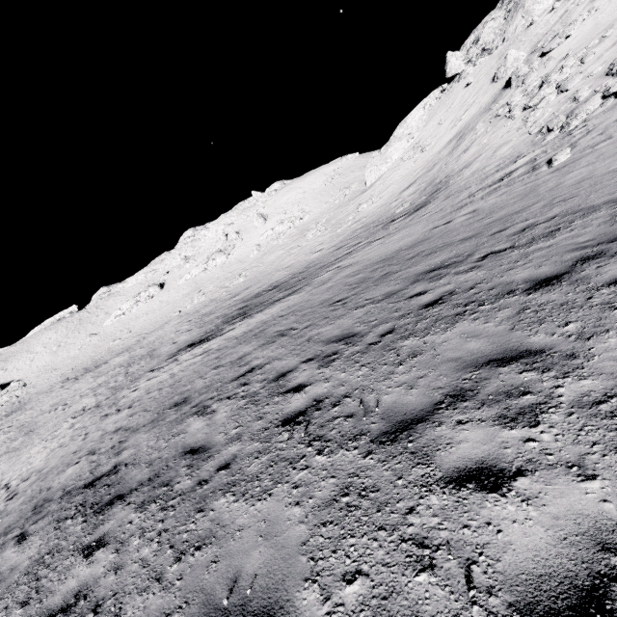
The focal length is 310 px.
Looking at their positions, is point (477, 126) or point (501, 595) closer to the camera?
point (501, 595)

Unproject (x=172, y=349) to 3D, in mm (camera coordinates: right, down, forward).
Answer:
(-12105, 3636, 27375)

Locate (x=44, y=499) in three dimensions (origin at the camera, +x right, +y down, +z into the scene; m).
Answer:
(-7.31, 5.31, 8.55)

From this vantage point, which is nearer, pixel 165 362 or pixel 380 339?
pixel 380 339

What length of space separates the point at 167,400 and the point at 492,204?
52.7 feet

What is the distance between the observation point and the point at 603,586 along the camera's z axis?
189 centimetres

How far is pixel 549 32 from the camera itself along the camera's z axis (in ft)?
91.4

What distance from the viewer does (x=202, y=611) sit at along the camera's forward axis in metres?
2.96

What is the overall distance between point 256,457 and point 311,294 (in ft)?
38.5

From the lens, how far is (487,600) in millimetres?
2082

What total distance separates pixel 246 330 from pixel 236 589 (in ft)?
44.3

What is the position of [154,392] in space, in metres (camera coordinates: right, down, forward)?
(-7.00, 3.84, 14.04)

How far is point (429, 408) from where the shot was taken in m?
4.04

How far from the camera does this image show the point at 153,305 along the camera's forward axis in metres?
57.8

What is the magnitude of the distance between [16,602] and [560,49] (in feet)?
129

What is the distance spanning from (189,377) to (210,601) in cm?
1075

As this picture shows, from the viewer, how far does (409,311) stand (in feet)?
24.2

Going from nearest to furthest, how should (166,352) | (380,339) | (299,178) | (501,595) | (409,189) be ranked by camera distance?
(501,595) < (380,339) < (166,352) < (409,189) < (299,178)

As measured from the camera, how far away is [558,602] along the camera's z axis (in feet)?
6.31

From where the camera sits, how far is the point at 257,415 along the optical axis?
20.8 ft

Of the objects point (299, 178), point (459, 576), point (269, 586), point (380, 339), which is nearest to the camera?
point (459, 576)

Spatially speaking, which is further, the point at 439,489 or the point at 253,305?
the point at 253,305

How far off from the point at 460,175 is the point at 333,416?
25.8m
